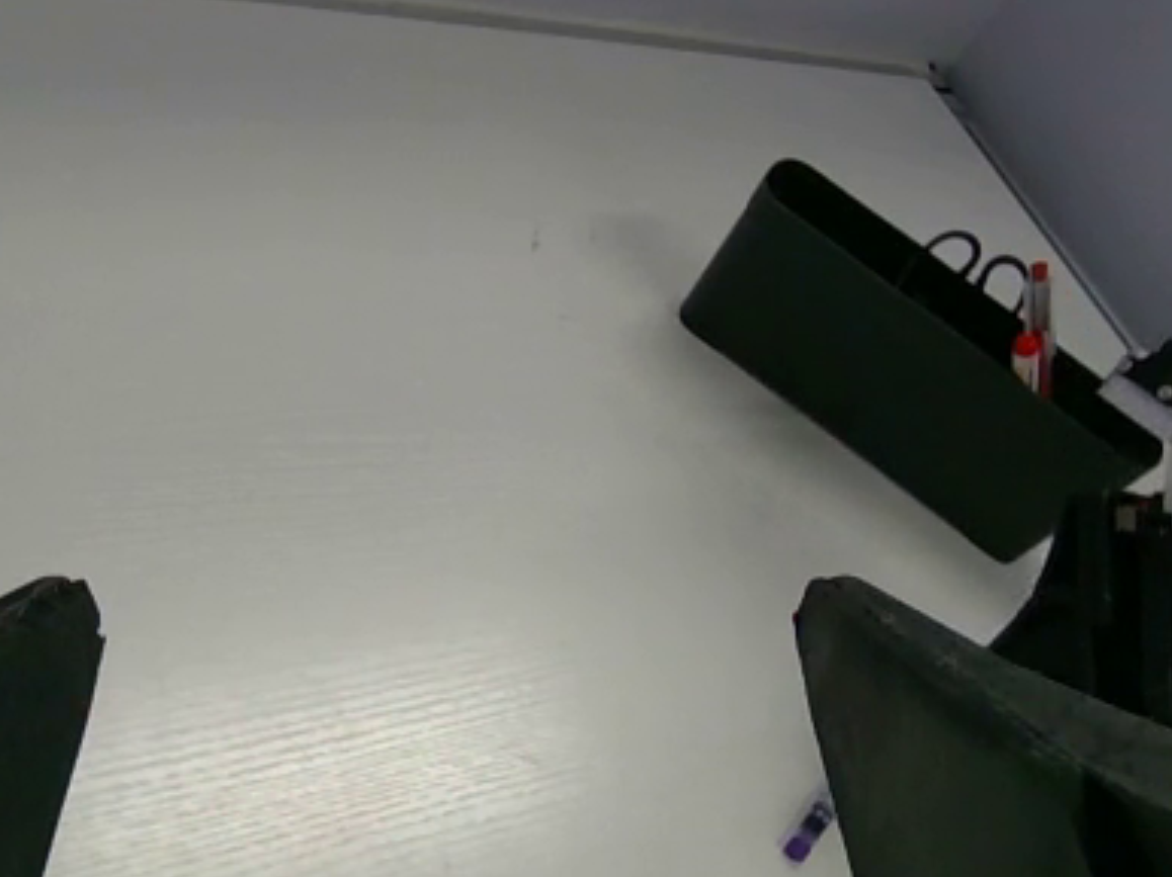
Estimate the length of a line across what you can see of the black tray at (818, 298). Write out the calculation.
Actual size ≈ 10.3 cm
Edge pixels: (859, 453), (980, 293)
Size in the image = √((980 − 859)² + (453 − 293)²) = 201 px
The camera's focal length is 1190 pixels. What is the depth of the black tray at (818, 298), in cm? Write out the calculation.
Depth = focal length × actual size ÷ size in the image = 1190 × 10.3 ÷ 201 = 61.0 cm
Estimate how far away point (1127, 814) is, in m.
0.076
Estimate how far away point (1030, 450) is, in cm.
59.1
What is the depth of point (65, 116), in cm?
58.2
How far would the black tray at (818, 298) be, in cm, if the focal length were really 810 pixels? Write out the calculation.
Depth = focal length × actual size ÷ size in the image = 810 × 10.3 ÷ 201 = 41.5 cm
